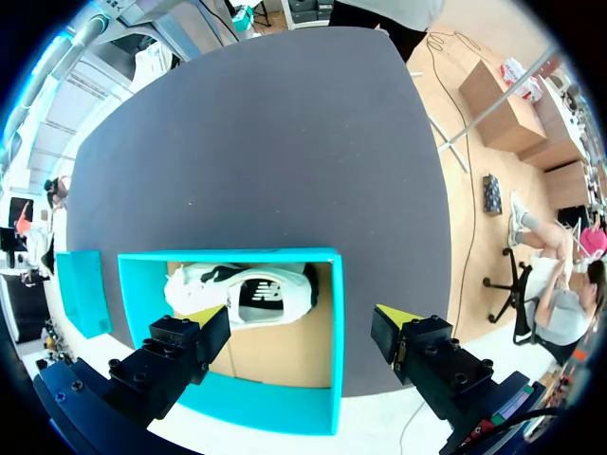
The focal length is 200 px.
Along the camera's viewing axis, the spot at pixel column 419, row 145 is 324 mm out.
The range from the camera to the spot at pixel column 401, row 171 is 327 mm.
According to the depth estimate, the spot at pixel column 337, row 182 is 341 mm from the camera.
